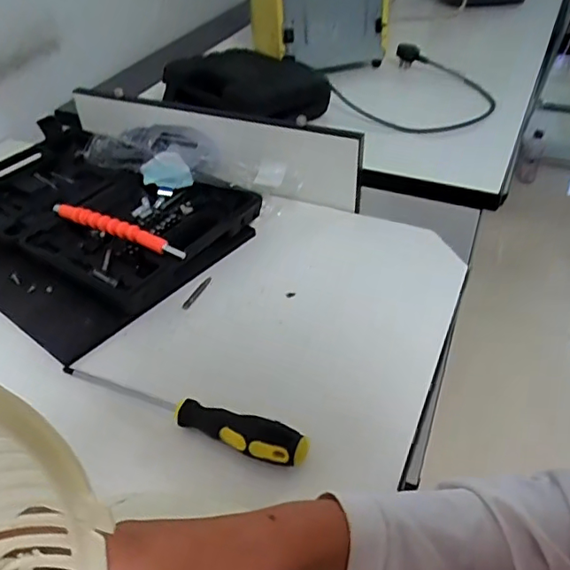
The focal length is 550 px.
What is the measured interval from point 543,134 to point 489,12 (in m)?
0.96

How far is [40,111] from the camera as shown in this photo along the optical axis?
2.751 ft

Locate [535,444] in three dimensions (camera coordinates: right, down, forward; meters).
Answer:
(0.691, 0.442, 1.510)

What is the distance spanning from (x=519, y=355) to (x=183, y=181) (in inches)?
47.46

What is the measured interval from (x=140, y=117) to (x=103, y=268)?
25.7 centimetres

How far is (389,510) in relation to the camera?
11.20 inches

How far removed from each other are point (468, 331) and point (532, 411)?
0.29 meters

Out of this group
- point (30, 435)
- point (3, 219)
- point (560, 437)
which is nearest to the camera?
point (30, 435)

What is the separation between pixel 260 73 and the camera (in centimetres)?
84.5

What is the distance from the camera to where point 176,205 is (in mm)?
640

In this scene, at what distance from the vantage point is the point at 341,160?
620mm

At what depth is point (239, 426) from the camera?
1.318ft

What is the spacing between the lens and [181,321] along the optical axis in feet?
1.68

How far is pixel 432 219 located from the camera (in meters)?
0.72

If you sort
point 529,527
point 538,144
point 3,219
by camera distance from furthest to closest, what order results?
point 538,144
point 3,219
point 529,527

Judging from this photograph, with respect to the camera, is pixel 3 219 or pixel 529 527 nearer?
pixel 529 527

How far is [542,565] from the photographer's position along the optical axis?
0.29m

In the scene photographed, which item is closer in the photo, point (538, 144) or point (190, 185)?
point (190, 185)

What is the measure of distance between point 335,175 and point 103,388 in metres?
0.35

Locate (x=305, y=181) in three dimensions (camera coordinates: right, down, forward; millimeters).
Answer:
(25, -125, 660)

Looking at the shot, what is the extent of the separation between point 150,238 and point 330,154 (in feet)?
0.74

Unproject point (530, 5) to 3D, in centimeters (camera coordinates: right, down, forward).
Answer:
(54.3, -61.7, 120.7)

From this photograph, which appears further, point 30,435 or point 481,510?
point 481,510
